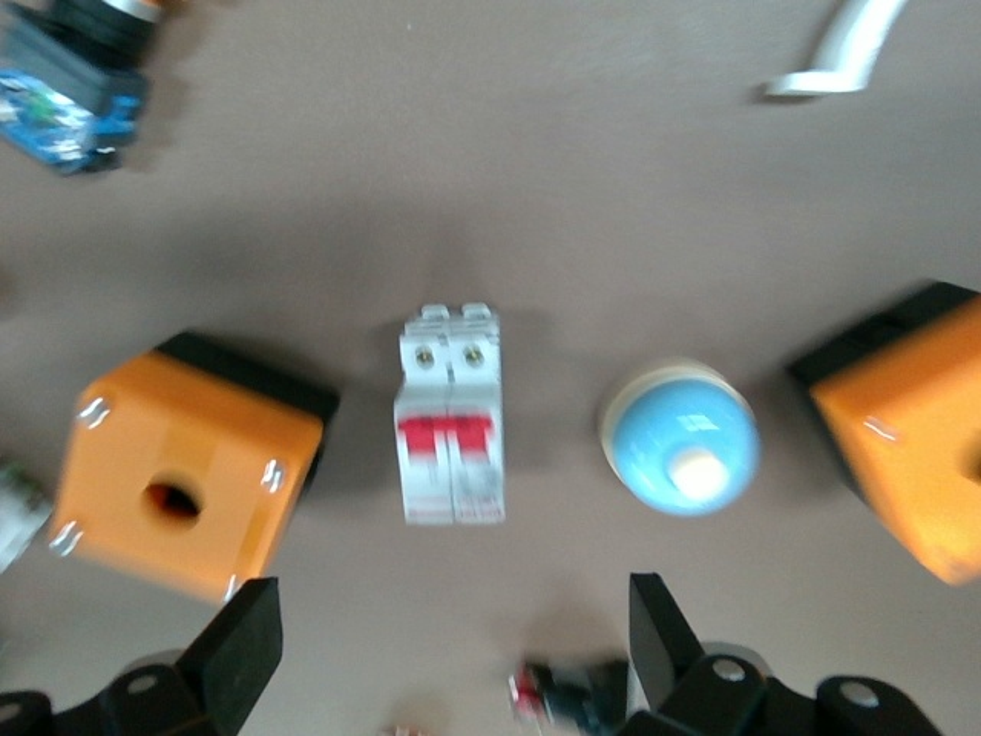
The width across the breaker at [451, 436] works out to 4 centimetres.
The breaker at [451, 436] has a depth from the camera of 20 centimetres.
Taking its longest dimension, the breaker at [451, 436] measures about 9 centimetres.
